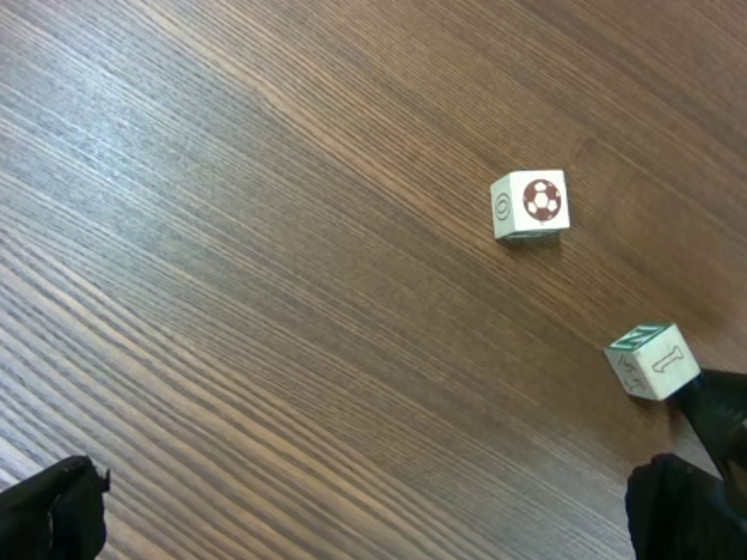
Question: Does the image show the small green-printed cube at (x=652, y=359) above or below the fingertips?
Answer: above

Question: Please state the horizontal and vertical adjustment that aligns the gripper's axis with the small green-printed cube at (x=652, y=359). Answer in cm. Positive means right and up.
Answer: [14.4, -8.5]

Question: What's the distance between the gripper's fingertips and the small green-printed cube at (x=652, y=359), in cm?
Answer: 23.9

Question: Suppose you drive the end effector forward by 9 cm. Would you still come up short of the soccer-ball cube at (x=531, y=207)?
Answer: yep

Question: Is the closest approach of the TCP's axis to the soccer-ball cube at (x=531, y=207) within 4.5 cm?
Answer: nope

